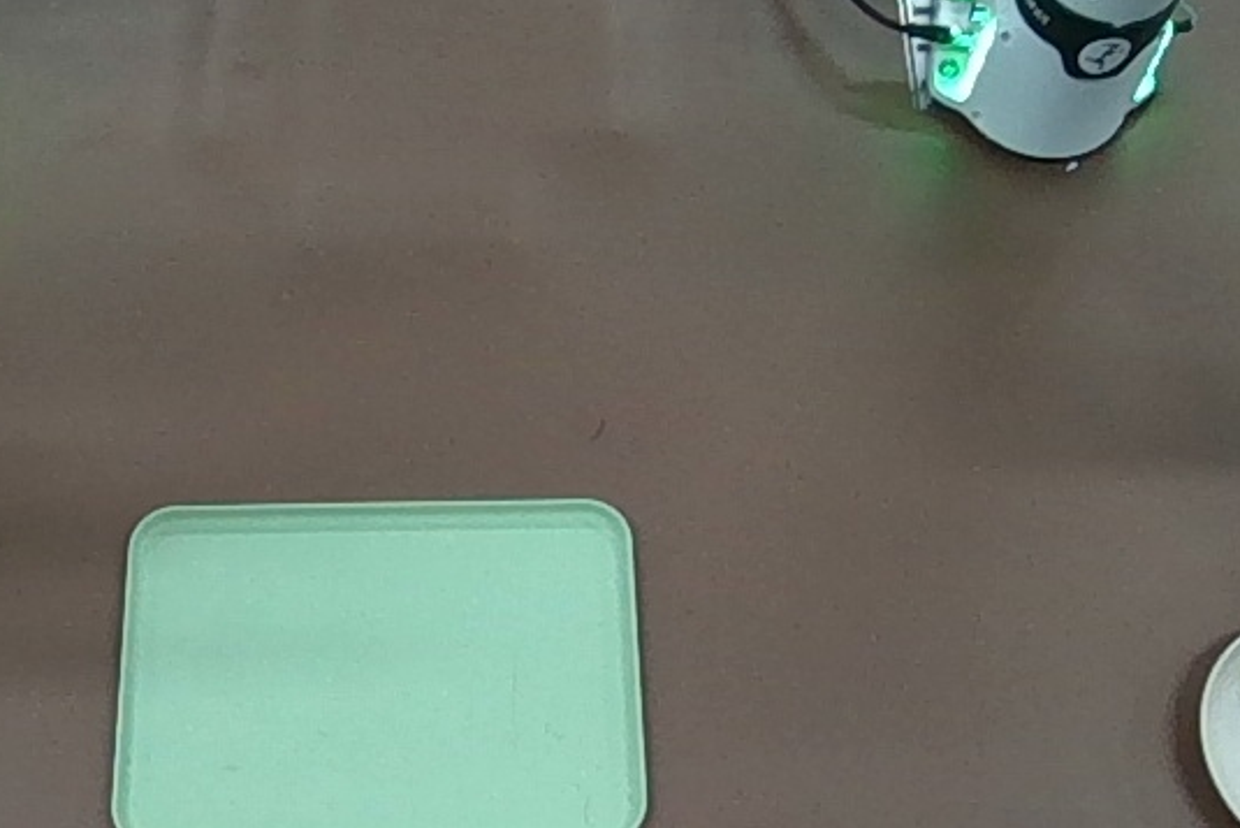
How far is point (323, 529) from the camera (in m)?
1.174
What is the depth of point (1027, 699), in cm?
111.8
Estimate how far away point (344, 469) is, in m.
1.193
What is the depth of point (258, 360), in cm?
123.7
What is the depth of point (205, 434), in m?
1.209
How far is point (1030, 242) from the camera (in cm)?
125.7
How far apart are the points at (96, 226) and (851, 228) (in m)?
0.630
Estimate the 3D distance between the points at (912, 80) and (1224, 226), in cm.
28.3
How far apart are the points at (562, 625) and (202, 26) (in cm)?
63.5
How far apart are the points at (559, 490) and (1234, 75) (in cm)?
71.4
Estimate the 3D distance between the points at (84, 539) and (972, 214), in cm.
77.3
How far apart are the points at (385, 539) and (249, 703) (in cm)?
16.5
